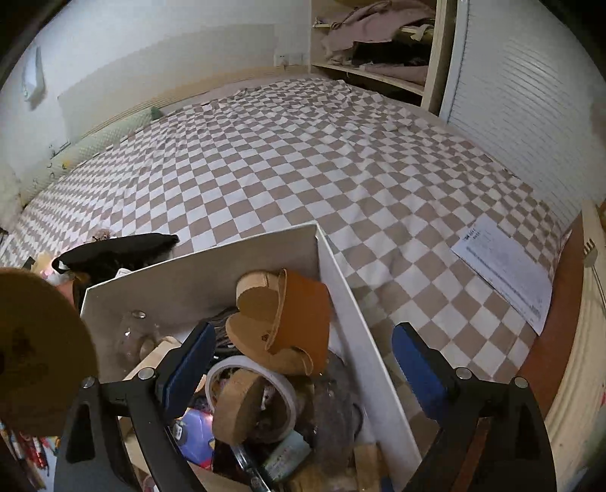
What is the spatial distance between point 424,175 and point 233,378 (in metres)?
0.501

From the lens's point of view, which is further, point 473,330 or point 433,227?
point 433,227

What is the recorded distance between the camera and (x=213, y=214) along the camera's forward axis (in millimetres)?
384

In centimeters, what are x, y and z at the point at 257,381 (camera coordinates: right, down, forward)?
(-3.6, 9.3, 16.0)

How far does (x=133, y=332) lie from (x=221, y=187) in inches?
12.91

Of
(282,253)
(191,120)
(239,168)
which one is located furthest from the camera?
(191,120)

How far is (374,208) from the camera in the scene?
376 mm

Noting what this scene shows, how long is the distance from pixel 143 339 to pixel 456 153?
776mm

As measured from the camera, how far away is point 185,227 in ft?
1.217

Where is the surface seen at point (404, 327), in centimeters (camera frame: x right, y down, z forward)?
(4.6, 3.1, 9.7)

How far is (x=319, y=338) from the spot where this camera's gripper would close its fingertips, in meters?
0.054

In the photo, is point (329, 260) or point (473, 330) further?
point (473, 330)

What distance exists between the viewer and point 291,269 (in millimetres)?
232

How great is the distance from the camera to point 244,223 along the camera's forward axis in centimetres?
36.8

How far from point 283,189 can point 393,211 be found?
0.661 feet

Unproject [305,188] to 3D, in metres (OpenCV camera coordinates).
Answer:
(0.000, -0.132, 0.417)

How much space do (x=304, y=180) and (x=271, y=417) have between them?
392mm

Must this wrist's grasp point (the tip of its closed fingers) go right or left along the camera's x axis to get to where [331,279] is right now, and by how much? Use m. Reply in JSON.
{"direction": "right", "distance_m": 0.021}

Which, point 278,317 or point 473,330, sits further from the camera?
point 473,330

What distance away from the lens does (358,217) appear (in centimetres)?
36.5

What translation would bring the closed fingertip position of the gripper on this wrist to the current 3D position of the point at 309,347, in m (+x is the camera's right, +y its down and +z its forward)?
(0.002, 0.028, 0.035)

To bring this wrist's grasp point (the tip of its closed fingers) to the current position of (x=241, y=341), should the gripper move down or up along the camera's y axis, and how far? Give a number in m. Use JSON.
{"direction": "down", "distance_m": 0.027}

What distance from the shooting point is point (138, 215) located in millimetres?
404

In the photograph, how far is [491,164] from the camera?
0.467m

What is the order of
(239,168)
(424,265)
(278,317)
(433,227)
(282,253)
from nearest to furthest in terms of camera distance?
(278,317) < (282,253) < (424,265) < (433,227) < (239,168)

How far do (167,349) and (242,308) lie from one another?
3.81 inches

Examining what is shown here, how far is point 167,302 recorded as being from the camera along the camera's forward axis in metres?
0.222
